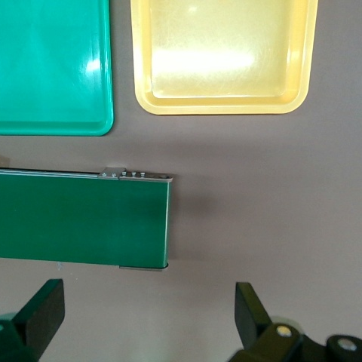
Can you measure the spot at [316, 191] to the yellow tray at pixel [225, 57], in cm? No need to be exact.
Around 28 cm.
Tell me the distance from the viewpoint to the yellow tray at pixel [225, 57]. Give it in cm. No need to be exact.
Around 46 cm.
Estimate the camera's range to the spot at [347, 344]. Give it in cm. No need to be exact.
Around 10 cm.
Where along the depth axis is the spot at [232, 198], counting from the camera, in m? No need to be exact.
Around 0.52 m.
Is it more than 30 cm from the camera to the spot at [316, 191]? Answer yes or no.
Yes.
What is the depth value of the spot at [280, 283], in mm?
Around 572 mm.
